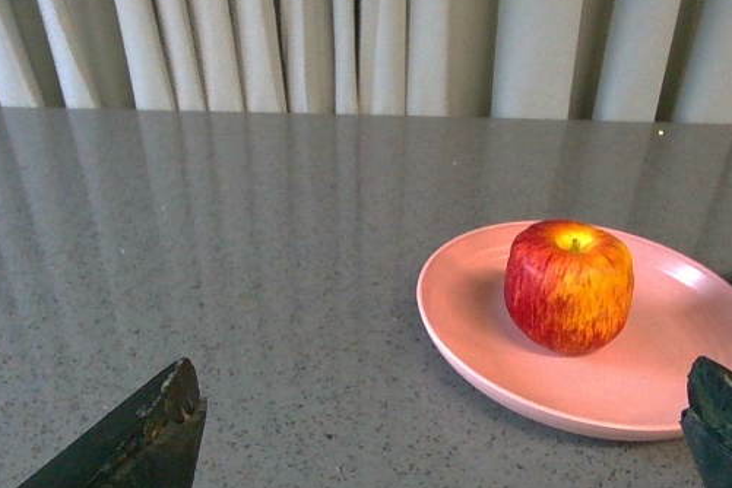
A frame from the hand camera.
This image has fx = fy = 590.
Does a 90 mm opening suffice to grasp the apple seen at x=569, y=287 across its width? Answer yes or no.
Yes
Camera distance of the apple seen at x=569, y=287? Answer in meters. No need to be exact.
0.30 m
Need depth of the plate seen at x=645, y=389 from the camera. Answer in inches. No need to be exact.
12 in
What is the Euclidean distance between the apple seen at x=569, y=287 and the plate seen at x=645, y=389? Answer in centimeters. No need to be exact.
7 cm
